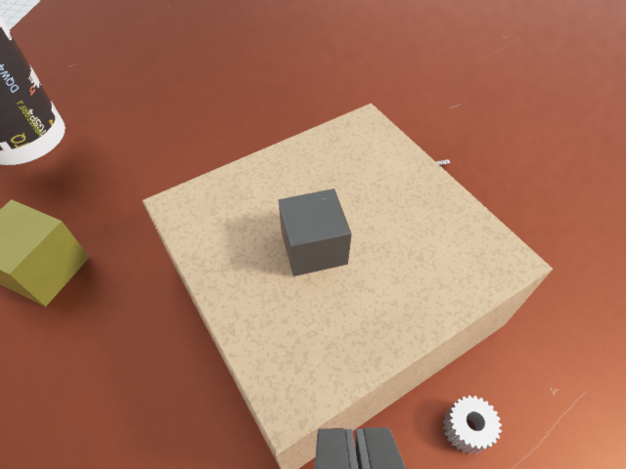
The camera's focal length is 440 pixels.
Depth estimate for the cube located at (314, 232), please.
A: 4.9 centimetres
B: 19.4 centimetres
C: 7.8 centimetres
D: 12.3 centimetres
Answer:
B
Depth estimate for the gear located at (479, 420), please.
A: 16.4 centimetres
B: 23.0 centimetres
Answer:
B
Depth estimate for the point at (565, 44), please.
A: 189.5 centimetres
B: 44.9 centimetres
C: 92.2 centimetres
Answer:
B
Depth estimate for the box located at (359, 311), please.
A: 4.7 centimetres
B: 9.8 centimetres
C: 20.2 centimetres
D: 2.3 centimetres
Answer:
C
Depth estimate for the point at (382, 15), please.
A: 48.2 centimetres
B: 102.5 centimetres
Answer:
A
